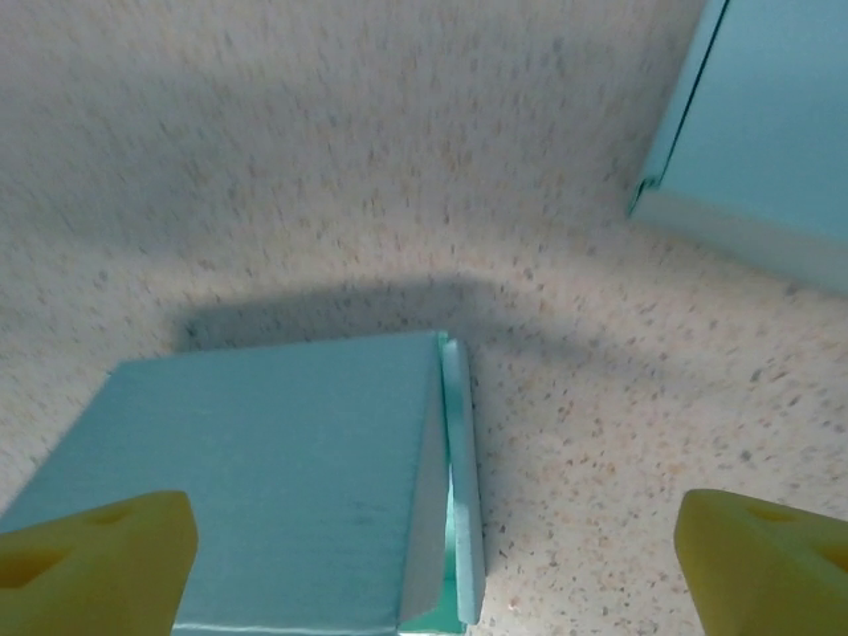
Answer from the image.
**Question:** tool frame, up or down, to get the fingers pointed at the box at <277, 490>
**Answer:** It's down.

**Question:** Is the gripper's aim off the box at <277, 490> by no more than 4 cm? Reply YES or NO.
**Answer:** NO

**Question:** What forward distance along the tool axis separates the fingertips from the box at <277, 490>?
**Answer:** 4.6 cm or so.

